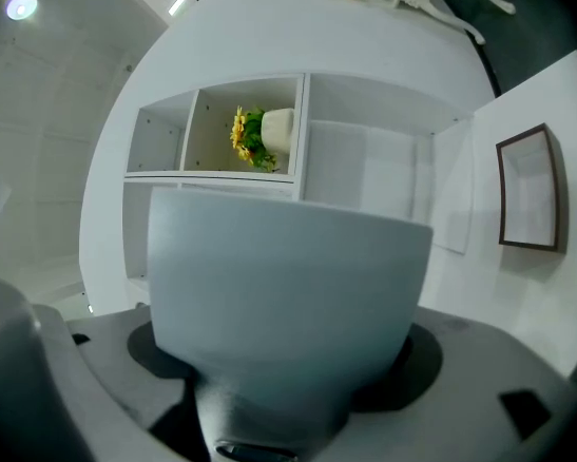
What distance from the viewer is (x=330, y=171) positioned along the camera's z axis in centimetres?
56.9

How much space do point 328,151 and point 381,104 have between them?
245 millimetres

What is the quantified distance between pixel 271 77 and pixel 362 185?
1.518ft

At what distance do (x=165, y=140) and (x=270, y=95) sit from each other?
536 millimetres

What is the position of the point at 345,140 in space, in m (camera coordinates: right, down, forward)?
(0.223, -0.341, 0.543)

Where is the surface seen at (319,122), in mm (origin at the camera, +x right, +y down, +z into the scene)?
(126, -421, 544)

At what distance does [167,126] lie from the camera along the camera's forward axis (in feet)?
1.72

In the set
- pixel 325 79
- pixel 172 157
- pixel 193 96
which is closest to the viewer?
pixel 325 79

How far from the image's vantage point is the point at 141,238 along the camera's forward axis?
541 mm

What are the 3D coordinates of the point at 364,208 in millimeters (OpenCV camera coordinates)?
(286, -83, 570)

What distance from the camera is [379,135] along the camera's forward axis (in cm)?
51.7

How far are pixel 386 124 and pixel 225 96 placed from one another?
57.6cm

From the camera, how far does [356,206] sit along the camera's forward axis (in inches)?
22.62

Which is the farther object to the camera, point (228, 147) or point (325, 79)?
point (228, 147)

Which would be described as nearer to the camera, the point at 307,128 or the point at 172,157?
the point at 307,128

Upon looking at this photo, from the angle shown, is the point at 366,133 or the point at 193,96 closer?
the point at 193,96

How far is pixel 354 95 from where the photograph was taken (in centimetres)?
36.0

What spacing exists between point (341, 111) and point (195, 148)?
496 millimetres

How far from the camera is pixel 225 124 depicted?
1.684ft

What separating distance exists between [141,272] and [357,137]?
3.555ft

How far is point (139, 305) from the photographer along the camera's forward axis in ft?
1.53

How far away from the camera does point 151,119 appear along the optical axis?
1.423ft

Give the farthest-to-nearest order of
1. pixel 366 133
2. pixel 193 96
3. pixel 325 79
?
1. pixel 366 133
2. pixel 193 96
3. pixel 325 79
